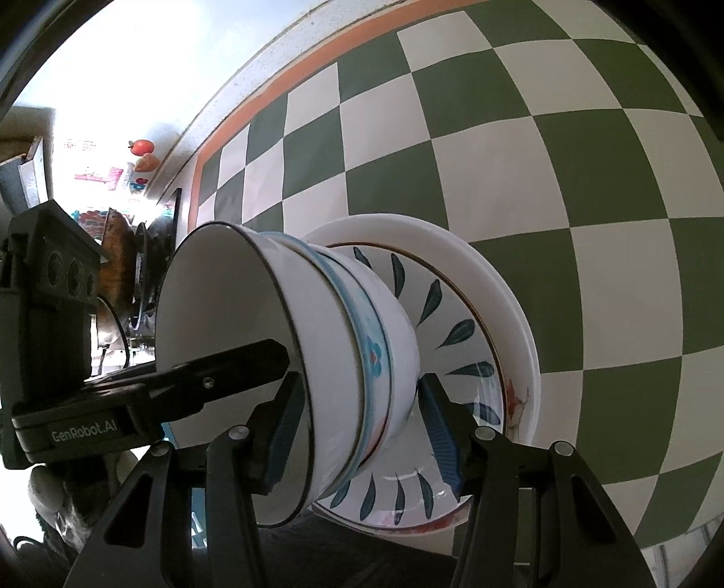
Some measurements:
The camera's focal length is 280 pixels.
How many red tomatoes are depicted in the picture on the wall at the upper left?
One tomato.

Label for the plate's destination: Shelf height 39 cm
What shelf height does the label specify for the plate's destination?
The label specifies a shelf height of 39 cm.

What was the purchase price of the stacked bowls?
The photo cannot show their price.

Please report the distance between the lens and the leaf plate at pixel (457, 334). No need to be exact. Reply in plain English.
From the lens, the leaf plate at pixel (457, 334) is about 5 inches away.

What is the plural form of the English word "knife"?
Knives.

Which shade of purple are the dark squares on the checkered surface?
The dark squares are not purple; they are green.

